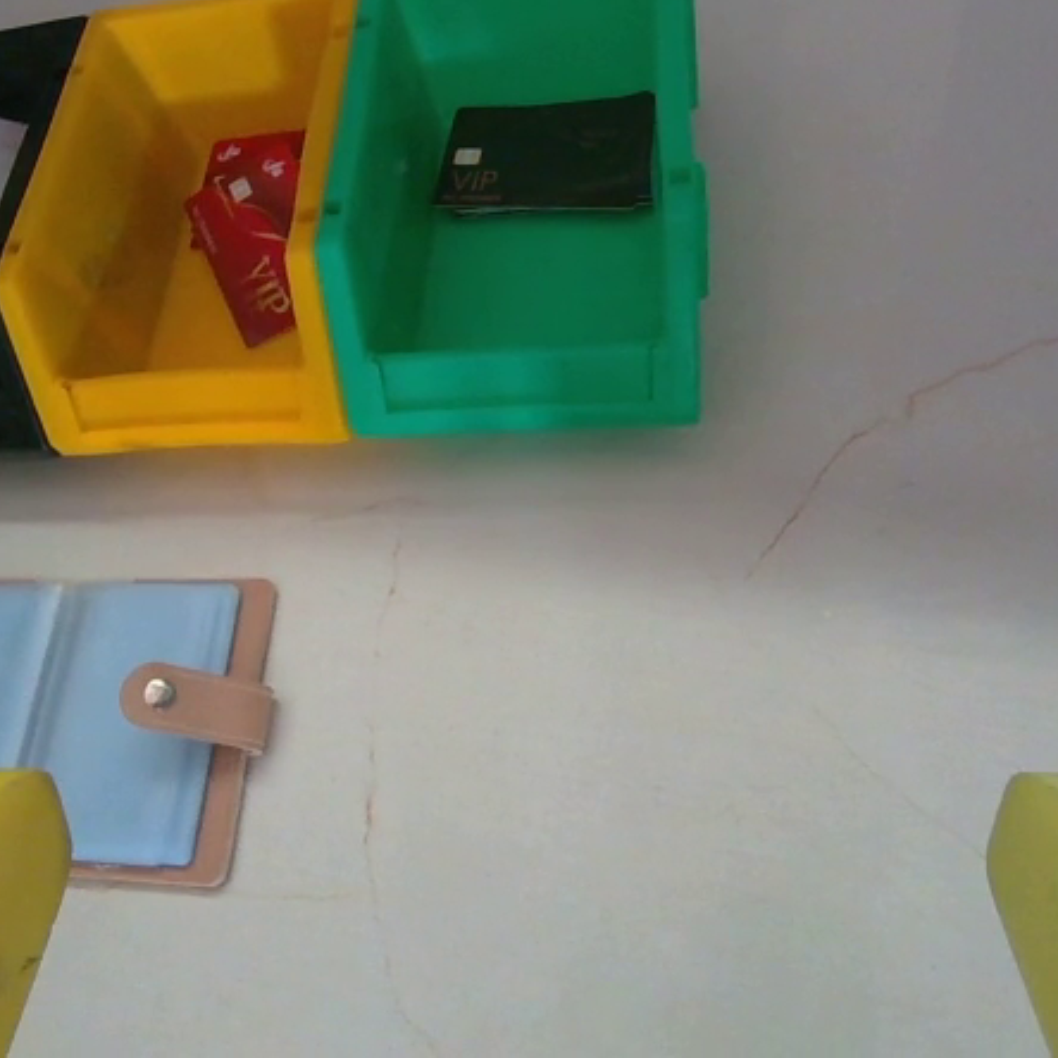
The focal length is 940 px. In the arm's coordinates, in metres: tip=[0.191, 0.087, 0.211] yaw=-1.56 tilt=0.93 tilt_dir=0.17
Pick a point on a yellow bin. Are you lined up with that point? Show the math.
Yellow bin: pixel (187, 403)
Where the gripper would land if lowered vertically: (662, 896)
Error right in the picture ~ -0.154 m
Error up in the picture ~ 0.157 m
Picture right, in the arm's axes = (cos(yaw), sin(yaw)) = (cos(-1.56), sin(-1.56)) = (0.011, -1.000)
Picture up, in the arm's axes = (-sin(yaw), cos(yaw)) = (1.000, 0.011)
Move = error right * picture right + error up * picture up = -0.154 * (0.011, -1.000) + 0.157 * (1.000, 0.011) = (0.155, 0.156) m
Target = tip + move = (0.191, 0.087) + (0.155, 0.156) = (0.346, 0.243) m
Distance to move = sqrt(0.155**2 + 0.156**2) = 0.220 m
Lined up (within 0.02 m)? 0.220 >= 0.02, so no
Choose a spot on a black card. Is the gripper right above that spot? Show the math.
Black card: pixel (549, 156)
Where the gripper would land if lowered vertically: (662, 896)
Error right in the picture ~ -0.030 m
Error up in the picture ~ 0.276 m
Picture right, in the arm's axes = (cos(yaw), sin(yaw)) = (cos(-1.56), sin(-1.56)) = (0.011, -1.000)
Picture up, in the arm's axes = (-sin(yaw), cos(yaw)) = (1.000, 0.011)
Move = error right * picture right + error up * picture up = -0.030 * (0.011, -1.000) + 0.276 * (1.000, 0.011) = (0.276, 0.033) m
Target = tip + move = (0.191, 0.087) + (0.276, 0.033) = (0.467, 0.120) m
Distance to move = sqrt(0.276**2 + 0.033**2) = 0.278 m
Lined up (within 0.02 m)? 0.278 >= 0.02, so no
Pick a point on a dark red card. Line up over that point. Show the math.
Dark red card: pixel (251, 225)
Where the gripper would land if lowered vertically: (662, 896)
Error right in the picture ~ -0.157 m
Error up in the picture ~ 0.260 m
Picture right, in the arm's axes = (cos(yaw), sin(yaw)) = (cos(-1.56), sin(-1.56)) = (0.011, -1.000)
Picture up, in the arm's axes = (-sin(yaw), cos(yaw)) = (1.000, 0.011)
Move = error right * picture right + error up * picture up = -0.157 * (0.011, -1.000) + 0.260 * (1.000, 0.011) = (0.258, 0.160) m
Target = tip + move = (0.191, 0.087) + (0.258, 0.160) = (0.449, 0.247) m
Distance to move = sqrt(0.258**2 + 0.160**2) = 0.304 m
Lined up before moving (within 0.02 m)? 0.304 >= 0.02, so no
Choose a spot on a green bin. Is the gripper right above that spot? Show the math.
Green bin: pixel (520, 380)
Where the gripper would land if lowered vertically: (662, 896)
Error right in the picture ~ -0.035 m
Error up in the picture ~ 0.153 m
Picture right, in the arm's axes = (cos(yaw), sin(yaw)) = (cos(-1.56), sin(-1.56)) = (0.011, -1.000)
Picture up, in the arm's axes = (-sin(yaw), cos(yaw)) = (1.000, 0.011)
Move = error right * picture right + error up * picture up = -0.035 * (0.011, -1.000) + 0.153 * (1.000, 0.011) = (0.153, 0.037) m
Target = tip + move = (0.191, 0.087) + (0.153, 0.037) = (0.344, 0.124) m
Distance to move = sqrt(0.153**2 + 0.037**2) = 0.157 m
Lined up (within 0.02 m)? 0.157 >= 0.02, so no
